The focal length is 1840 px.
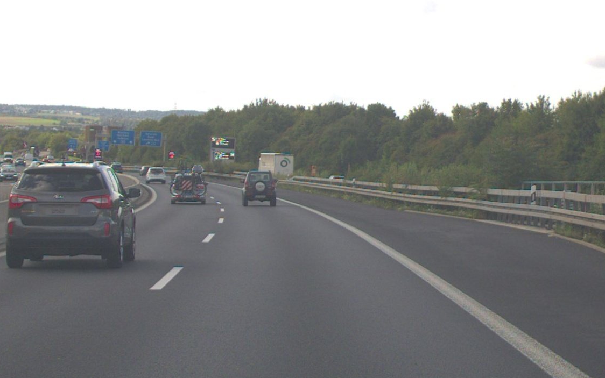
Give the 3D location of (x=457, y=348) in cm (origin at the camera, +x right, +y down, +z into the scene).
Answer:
(138, 141, 1637)

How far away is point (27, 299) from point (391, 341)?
22.2 ft

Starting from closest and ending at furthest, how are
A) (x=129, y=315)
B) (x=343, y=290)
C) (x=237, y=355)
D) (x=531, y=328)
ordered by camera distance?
(x=237, y=355)
(x=531, y=328)
(x=129, y=315)
(x=343, y=290)

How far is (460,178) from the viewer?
7094 centimetres

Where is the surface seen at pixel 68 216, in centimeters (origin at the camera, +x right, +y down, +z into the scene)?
(-352, 41, 2774)

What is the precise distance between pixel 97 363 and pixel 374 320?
191 inches

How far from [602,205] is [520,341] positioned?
94.3 feet

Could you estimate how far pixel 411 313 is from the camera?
20.0 m

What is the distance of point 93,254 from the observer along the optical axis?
28548mm

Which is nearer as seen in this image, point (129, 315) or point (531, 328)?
point (531, 328)

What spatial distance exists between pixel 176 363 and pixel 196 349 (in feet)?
4.30

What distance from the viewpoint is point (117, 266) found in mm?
28491

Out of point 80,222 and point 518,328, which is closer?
point 518,328

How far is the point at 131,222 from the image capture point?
94.7 feet

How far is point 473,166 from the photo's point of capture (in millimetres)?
71257

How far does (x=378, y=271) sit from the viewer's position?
93.1ft

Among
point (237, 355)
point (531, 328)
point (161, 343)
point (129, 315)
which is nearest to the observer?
point (237, 355)

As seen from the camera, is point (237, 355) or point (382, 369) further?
point (237, 355)

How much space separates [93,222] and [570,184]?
30994 mm

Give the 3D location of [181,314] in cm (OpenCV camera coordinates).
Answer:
(-129, 133, 1967)

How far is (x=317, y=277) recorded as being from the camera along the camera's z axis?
87.6 ft

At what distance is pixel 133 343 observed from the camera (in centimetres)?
1652

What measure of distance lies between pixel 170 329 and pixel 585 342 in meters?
4.01
